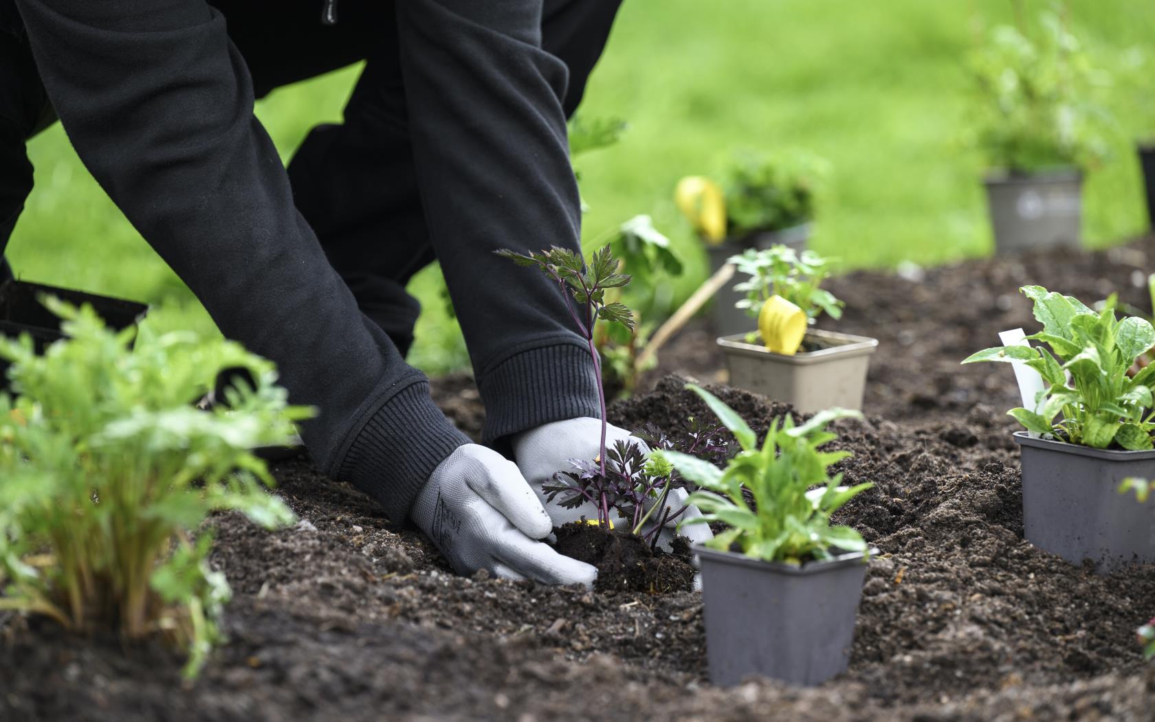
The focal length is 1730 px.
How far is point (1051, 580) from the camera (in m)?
1.085
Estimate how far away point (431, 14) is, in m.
1.261
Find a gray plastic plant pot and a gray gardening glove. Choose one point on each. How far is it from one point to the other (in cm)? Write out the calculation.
Gray plastic plant pot: pixel (779, 617), depth ≈ 96.3 cm
Gray gardening glove: pixel (587, 444), depth ≈ 118.2 cm
Offset in the image plane ≈ 13.6 cm
Depth offset = 118.2 − 96.3 = 21.9 cm
Distance = √(offset in the image plane² + depth offset²) = √(13.6² + 21.9²) = 25.8 cm
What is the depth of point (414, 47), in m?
1.282
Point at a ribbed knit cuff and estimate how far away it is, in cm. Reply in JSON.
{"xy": [400, 448], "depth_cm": 116.5}
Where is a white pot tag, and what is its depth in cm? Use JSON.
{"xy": [1024, 373], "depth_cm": 113.9}
